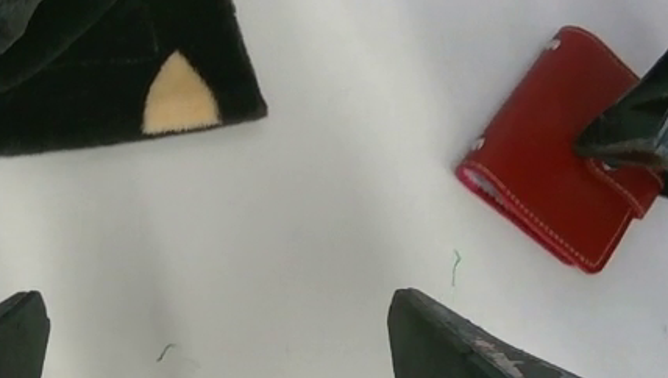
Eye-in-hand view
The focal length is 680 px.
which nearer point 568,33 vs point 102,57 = point 102,57
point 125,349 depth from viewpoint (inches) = 10.2
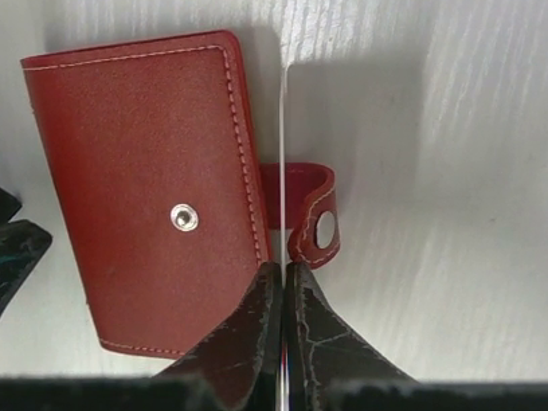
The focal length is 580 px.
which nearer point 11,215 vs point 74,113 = point 74,113
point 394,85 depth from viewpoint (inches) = 6.1
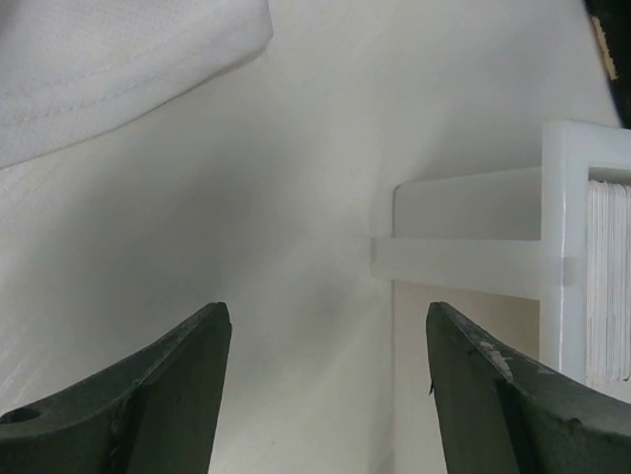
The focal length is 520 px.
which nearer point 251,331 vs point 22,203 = point 22,203
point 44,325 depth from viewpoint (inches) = 5.4
